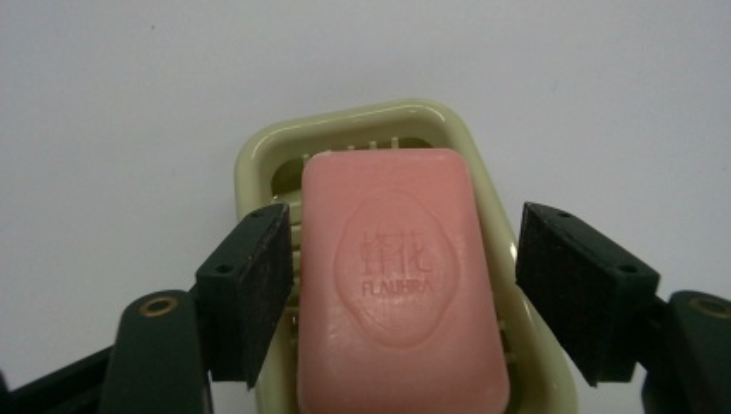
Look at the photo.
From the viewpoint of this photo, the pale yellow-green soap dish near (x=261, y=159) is 0.132 metres away.
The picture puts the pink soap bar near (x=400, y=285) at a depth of 0.096 metres.
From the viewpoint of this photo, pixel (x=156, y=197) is 0.159 metres away.
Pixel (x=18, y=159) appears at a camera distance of 0.167 metres.
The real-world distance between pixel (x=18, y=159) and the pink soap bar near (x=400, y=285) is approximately 0.184 metres.
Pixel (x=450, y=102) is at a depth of 0.179 metres.
